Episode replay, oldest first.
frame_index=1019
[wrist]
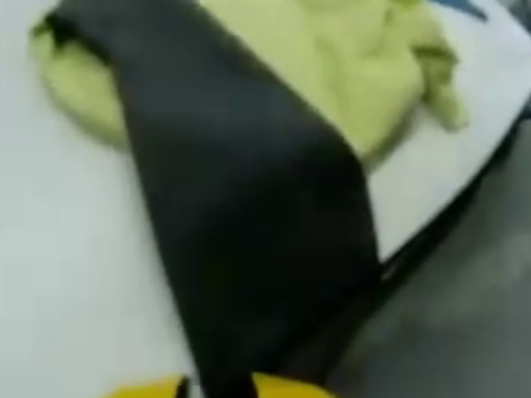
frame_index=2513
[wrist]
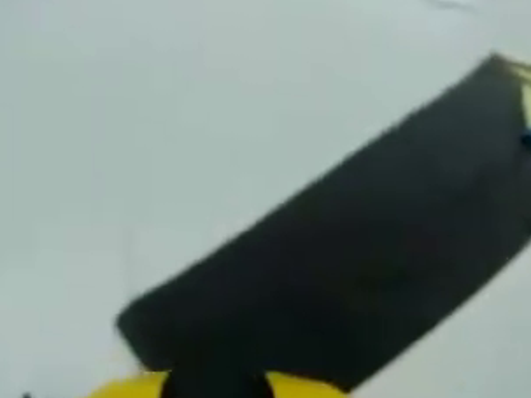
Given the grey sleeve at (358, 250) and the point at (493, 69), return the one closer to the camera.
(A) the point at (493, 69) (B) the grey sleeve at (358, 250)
B
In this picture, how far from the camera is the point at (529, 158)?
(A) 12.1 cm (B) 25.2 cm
B
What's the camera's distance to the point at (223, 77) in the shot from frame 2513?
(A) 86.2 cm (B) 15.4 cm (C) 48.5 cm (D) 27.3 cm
D
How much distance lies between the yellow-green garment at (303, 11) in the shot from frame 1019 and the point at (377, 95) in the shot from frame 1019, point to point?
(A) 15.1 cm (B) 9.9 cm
B
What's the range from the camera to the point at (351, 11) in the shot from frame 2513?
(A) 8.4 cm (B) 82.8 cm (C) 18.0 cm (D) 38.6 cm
D
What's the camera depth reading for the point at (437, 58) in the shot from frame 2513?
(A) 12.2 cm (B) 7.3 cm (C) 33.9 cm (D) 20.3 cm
C
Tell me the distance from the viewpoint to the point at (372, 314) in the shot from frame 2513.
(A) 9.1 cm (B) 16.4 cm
B
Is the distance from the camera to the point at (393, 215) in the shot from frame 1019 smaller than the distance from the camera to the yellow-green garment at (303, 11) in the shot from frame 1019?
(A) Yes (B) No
A
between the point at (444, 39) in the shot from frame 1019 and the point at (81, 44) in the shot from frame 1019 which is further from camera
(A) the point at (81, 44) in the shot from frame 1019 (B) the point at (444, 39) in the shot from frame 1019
B
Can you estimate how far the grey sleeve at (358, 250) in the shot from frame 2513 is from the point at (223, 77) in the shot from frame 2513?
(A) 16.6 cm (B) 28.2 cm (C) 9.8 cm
A
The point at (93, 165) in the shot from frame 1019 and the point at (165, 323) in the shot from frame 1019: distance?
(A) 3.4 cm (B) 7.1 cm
B
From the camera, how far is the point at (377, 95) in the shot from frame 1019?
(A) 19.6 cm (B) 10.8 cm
A
